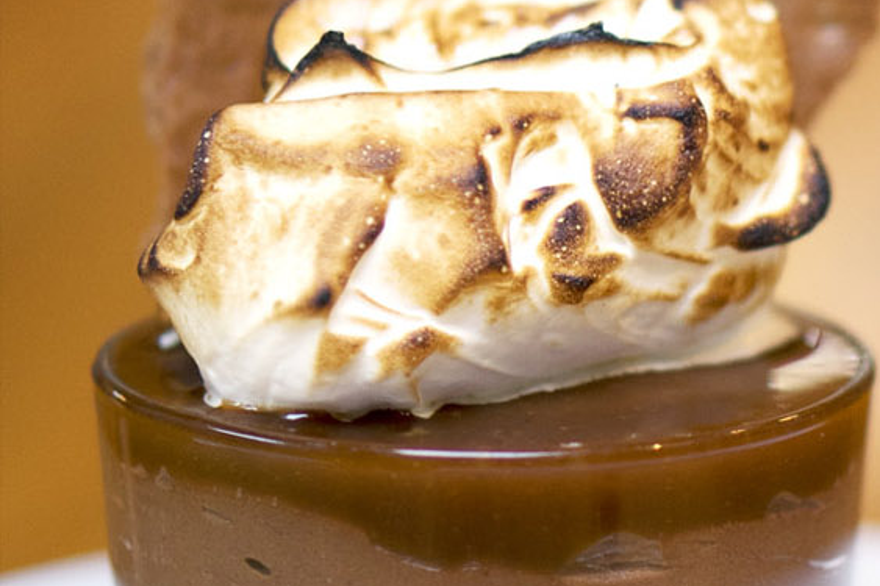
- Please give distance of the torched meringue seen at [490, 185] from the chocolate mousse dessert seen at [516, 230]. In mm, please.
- 5 millimetres
